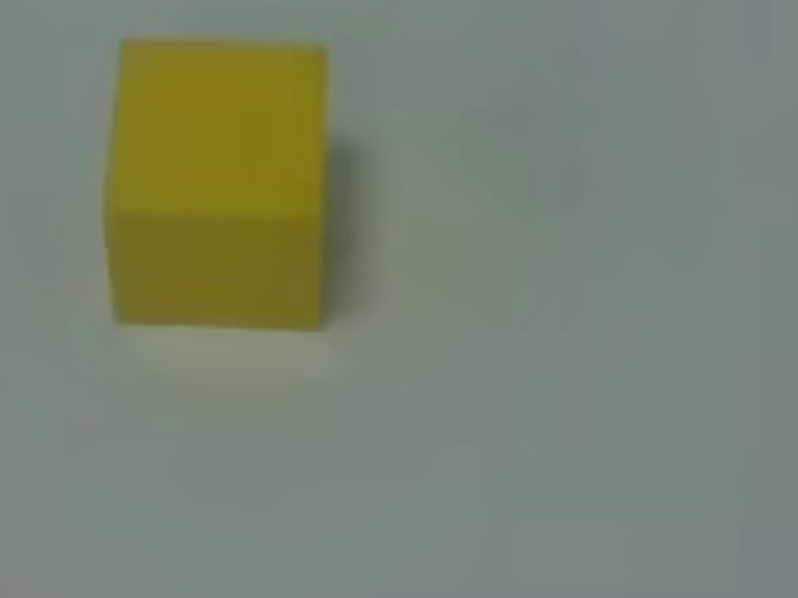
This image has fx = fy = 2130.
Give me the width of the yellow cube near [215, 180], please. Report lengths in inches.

1.5 in

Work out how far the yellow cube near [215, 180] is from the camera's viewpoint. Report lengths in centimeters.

38.3 cm

